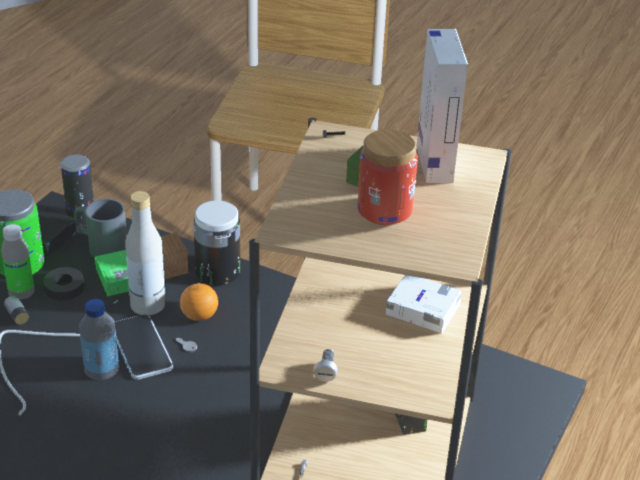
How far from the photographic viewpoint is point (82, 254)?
2.23 m

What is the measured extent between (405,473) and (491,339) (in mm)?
1639

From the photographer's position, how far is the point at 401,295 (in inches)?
68.74

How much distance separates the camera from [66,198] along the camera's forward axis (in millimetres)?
2260

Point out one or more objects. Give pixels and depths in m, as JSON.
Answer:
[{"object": "phone", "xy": [142, 347], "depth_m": 2.028}, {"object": "box", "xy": [441, 105], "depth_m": 1.532}]

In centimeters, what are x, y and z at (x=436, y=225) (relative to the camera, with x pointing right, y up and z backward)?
(14.7, 1.8, -153.3)

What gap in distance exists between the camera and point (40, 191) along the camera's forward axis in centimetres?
391.7

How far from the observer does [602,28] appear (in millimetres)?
4919

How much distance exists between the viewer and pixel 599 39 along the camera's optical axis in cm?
484.5

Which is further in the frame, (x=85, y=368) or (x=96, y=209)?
(x=96, y=209)

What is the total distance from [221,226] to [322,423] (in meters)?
0.40

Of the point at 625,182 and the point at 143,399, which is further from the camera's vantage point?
the point at 625,182

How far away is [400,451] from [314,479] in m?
0.14

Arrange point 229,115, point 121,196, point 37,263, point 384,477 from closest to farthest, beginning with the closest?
point 384,477
point 37,263
point 229,115
point 121,196

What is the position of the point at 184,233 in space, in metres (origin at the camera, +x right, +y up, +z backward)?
(-0.419, 0.020, -3.765)

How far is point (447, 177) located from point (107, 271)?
782 millimetres

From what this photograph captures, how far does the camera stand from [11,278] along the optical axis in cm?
209.9

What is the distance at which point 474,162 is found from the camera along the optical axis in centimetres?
164.8
